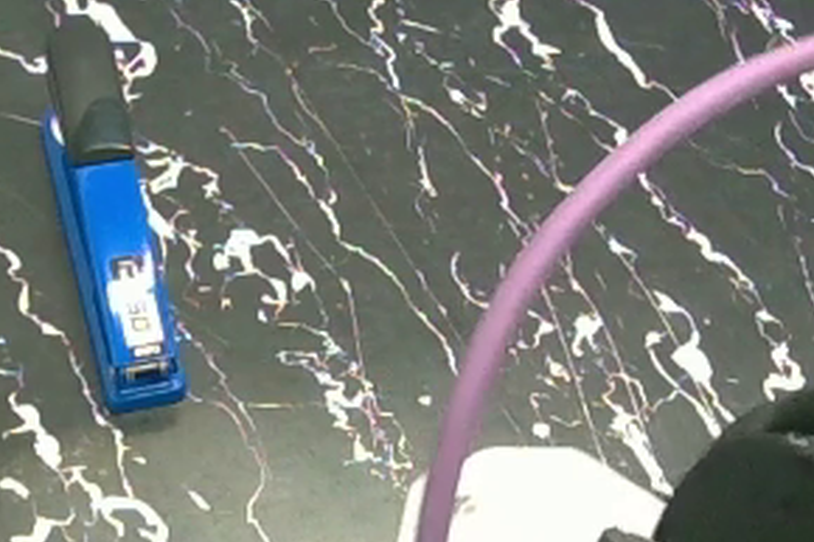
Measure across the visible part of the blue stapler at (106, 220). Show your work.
True span ≈ 16.0 cm
Edge pixels: (62, 19), (147, 406)
Span in pixels = sqrt((147 - 62)^2 + (406 - 19)^2) = 396 px
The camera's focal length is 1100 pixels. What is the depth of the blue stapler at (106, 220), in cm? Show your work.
Distance from the camera = focal length * true span / span in pixels = 1100 * 16.0 / 396 = 44.4 cm
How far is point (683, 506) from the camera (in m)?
0.19
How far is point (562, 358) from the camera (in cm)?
46.7
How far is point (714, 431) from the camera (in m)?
0.46
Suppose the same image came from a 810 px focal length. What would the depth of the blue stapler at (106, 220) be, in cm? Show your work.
Distance from the camera = focal length * true span / span in pixels = 810 * 16.0 / 396 = 32.7 cm
